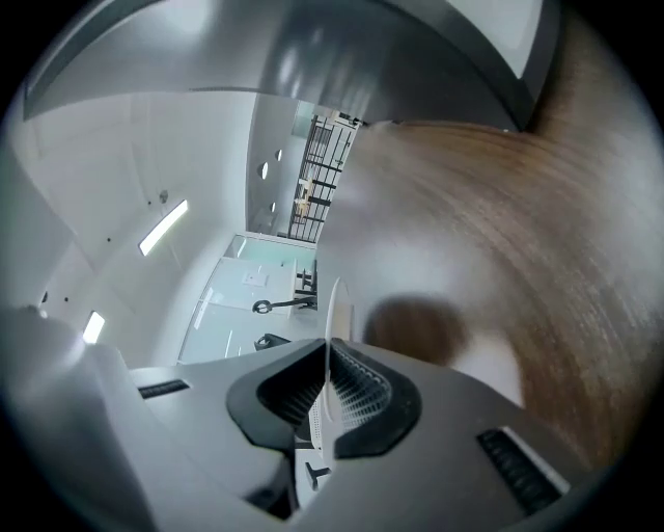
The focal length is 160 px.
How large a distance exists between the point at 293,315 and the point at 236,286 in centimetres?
125.1

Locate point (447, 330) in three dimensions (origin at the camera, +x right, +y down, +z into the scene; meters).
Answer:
(0.088, 0.051, 0.097)

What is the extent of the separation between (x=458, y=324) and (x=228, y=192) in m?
4.09

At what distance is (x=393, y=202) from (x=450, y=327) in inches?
6.64

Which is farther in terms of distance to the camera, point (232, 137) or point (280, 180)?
point (280, 180)

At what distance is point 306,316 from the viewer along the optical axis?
9.179 feet

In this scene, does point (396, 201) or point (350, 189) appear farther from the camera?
point (350, 189)

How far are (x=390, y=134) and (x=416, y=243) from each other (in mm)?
228

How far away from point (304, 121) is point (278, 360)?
4.52 m

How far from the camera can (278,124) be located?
2897 millimetres

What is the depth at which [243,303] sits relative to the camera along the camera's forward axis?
8.385 feet

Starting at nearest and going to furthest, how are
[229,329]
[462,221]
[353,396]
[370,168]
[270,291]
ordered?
[353,396]
[462,221]
[370,168]
[229,329]
[270,291]

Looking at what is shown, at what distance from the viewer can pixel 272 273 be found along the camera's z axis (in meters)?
3.21

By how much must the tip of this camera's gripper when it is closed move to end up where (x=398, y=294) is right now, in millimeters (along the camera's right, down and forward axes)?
(81, -20, 56)

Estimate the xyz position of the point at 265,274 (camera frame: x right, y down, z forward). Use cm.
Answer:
(-139.2, 22.6, 313.8)

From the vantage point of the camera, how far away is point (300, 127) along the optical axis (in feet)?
9.91

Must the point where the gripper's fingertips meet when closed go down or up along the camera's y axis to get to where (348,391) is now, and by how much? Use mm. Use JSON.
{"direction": "down", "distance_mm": 26}

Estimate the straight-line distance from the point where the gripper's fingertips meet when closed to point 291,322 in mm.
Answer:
2787

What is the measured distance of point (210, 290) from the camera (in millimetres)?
2481

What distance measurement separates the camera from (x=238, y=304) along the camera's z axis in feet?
8.22

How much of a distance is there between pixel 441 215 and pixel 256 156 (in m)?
4.68

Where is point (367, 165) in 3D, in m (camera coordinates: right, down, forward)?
(0.082, -0.220, 0.312)

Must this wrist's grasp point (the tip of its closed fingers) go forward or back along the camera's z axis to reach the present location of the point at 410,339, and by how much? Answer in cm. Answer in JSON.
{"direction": "forward", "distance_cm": 2.4}

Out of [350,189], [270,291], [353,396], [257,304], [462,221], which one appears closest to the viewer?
[353,396]

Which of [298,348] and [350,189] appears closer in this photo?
[298,348]

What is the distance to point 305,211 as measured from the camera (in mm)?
2755

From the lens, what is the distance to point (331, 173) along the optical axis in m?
3.41
